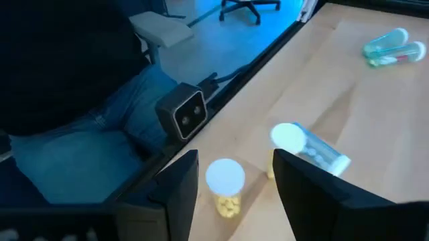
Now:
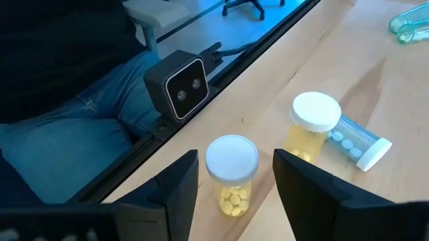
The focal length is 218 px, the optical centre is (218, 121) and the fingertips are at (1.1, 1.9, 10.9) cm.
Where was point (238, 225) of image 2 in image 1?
[232, 225]
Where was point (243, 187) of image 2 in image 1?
[235, 195]
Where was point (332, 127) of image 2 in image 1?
[301, 149]
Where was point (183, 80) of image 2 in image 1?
[187, 108]
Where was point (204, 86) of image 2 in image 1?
[203, 111]
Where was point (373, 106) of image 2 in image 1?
[342, 125]
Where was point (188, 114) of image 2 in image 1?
[190, 134]
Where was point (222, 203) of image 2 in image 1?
[219, 207]
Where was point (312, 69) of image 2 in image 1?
[295, 91]
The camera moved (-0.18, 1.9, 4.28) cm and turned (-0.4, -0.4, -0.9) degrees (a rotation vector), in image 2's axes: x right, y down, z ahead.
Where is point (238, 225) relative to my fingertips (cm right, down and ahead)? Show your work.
In image 1: (232, 225)
Lens distortion: small
Corrected for the turn = (232, 225) rotated by (0.4, 0.4, 0.9) degrees = (232, 223)
Disparity in x = 232 - 238 = -6 px, too small to triangulate
Depth: about 14.3 cm
Right of the camera = (x - centre x) * depth / focal length = (238 - 218) * 14.3 / 218 = 1.3 cm
Down from the camera = (y - centre y) * depth / focal length = (225 - 121) * 14.3 / 218 = 6.8 cm
From the fingertips = (right, down, depth) - fingertips = (1.3, 6.8, 14.3) - (1.1, 1.9, 10.9) = (0.2, 4.9, 3.4) cm
Would the fingertips close on that exact spot? no
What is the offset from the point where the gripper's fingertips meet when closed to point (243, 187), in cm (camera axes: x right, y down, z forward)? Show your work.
In image 1: (235, 195)
Lens distortion: small
Corrected for the turn = (235, 195) rotated by (0.4, 0.4, 0.9) degrees = (235, 194)
Disparity in x = 235 - 243 = -8 px, too small to triangulate
Depth: about 10.9 cm
Right of the camera = (x - centre x) * depth / focal length = (243 - 218) * 10.9 / 218 = 1.2 cm
Down from the camera = (y - centre y) * depth / focal length = (187 - 121) * 10.9 / 218 = 3.3 cm
From the fingertips = (right, down, depth) - fingertips = (1.2, 3.3, 10.9) - (1.1, 1.9, 10.9) = (0.1, 1.4, 0.0) cm
Would the fingertips close on that exact spot? maybe
